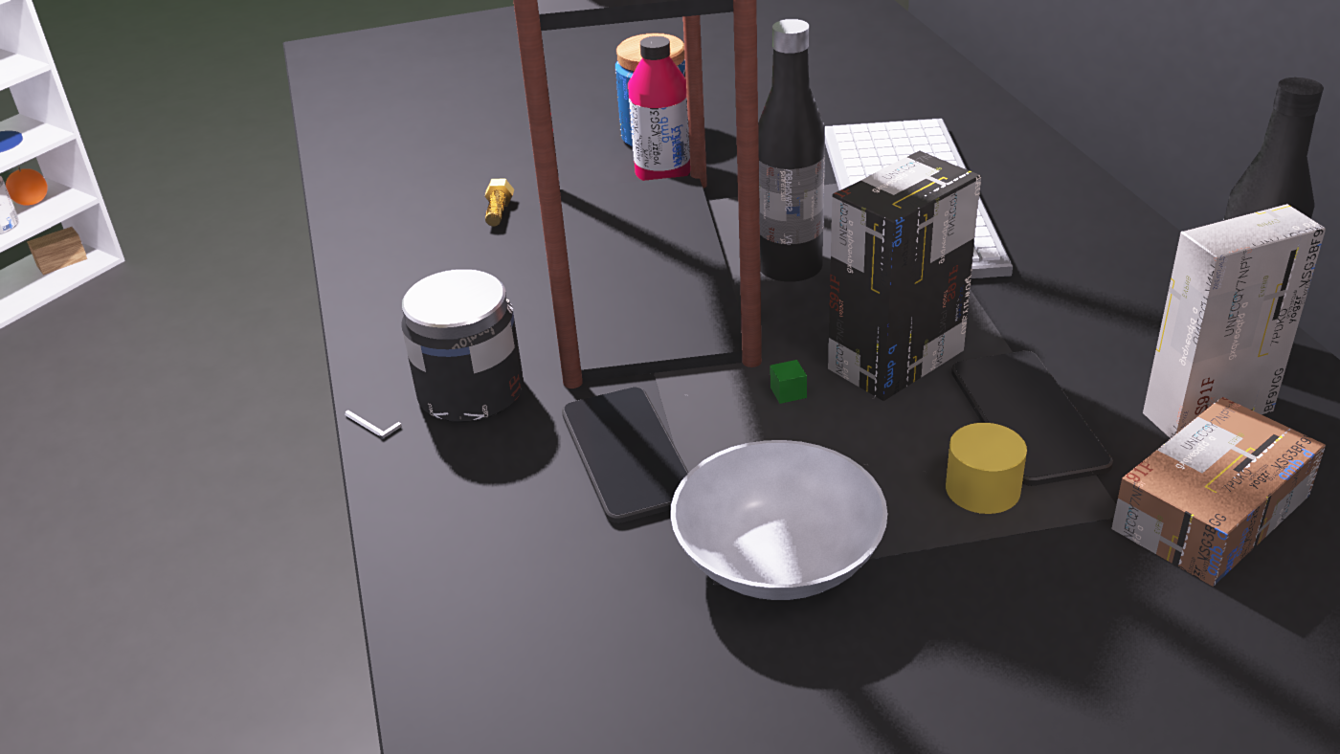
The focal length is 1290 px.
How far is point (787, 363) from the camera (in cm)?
104.4
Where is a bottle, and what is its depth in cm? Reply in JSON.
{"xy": [791, 163], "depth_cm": 111.0}
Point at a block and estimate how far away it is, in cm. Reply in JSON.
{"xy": [788, 381], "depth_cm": 102.8}
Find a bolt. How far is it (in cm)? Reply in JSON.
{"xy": [498, 200], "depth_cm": 129.7}
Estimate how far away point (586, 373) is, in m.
1.074
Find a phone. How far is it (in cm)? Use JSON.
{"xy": [625, 453], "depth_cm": 98.8}
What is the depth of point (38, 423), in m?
2.220
